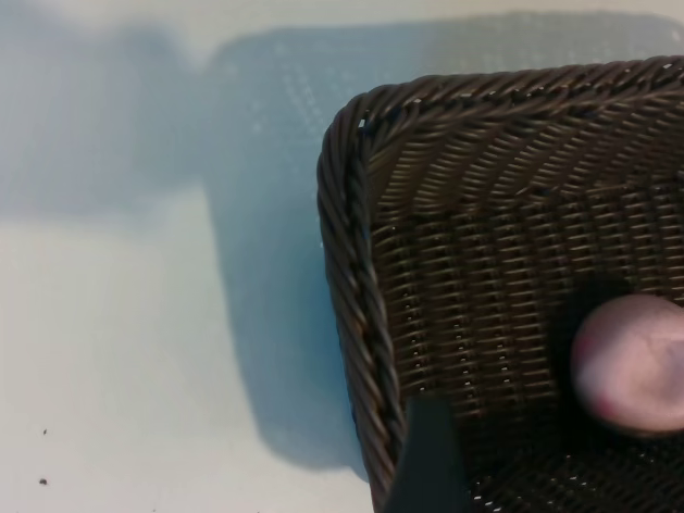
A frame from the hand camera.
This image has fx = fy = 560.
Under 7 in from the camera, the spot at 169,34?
No.
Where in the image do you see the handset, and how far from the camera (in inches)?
I don't see any handset in this image.
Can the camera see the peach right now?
Yes.
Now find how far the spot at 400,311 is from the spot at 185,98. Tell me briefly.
About 5.5 in.
